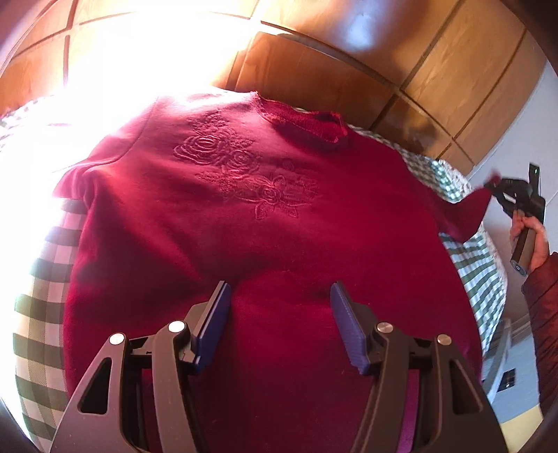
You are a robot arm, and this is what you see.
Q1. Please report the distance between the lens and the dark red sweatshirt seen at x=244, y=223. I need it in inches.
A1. 5.6 inches

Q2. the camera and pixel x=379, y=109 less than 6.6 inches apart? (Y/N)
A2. N

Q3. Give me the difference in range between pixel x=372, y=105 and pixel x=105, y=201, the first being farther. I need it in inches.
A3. 11.4 inches

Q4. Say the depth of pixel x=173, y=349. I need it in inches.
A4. 2.4 inches

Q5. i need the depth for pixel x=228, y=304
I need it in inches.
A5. 4.4 inches

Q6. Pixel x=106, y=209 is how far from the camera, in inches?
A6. 3.8 inches

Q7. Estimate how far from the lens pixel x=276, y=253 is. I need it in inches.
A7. 5.5 inches

